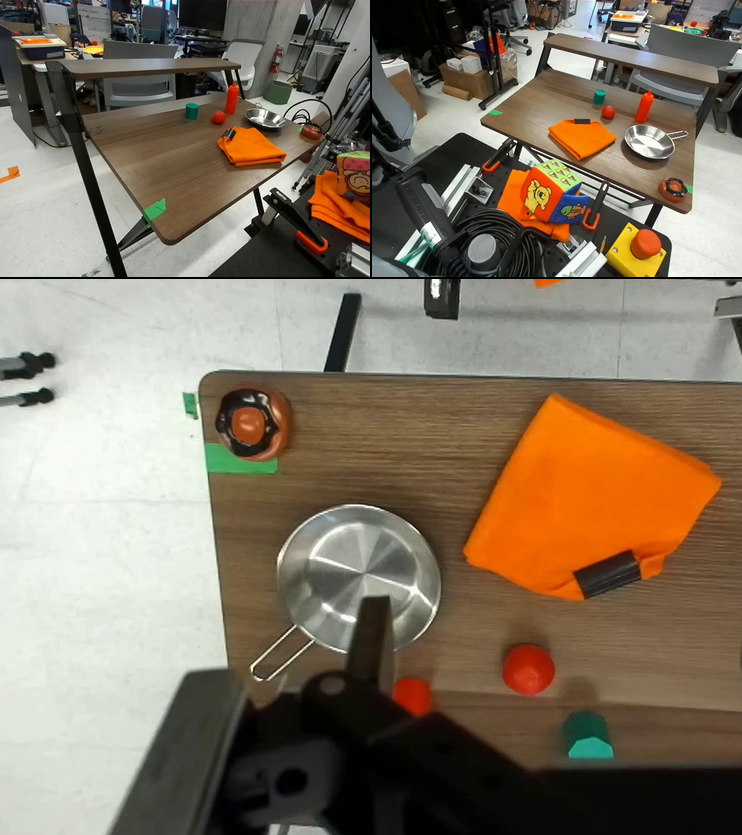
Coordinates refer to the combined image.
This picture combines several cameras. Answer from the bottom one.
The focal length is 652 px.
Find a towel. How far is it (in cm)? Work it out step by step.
Position in the image: (592, 494)
Edges: (502, 470), (669, 554)
Size in the image = sqrt((669 - 502)**2 + (554 - 470)**2) = 187 px
True size ~ 15.8 cm
Depth = focal length * true size / size in the image = 652 * 15.8 / 187 = 55.1 cm
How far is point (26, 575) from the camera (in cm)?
139.8
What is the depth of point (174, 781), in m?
0.089
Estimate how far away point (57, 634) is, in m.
1.449
